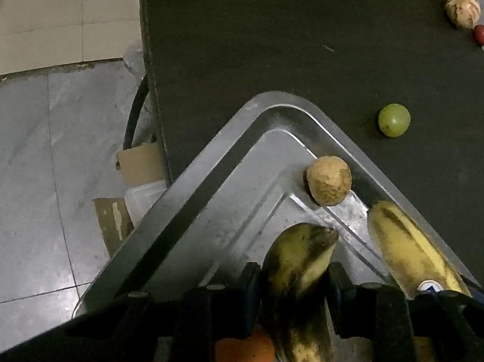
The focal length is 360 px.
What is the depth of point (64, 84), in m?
0.813
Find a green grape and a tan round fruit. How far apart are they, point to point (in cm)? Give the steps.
Green grape: pixel (394, 119), depth ≈ 26.2 cm
Tan round fruit: pixel (328, 179), depth ≈ 20.7 cm
Difference across the image ≈ 7.3 cm
Depth difference = 26.2 − 20.7 = 5.5 cm
Total distance = √(difference across the image² + depth difference²) = √(7.3² + 5.5²) = 9.1 cm
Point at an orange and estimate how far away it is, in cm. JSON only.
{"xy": [247, 352], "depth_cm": 14.7}
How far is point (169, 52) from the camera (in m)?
0.198
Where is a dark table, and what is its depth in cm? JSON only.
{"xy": [290, 23], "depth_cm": 25.8}
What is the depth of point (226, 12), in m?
0.229
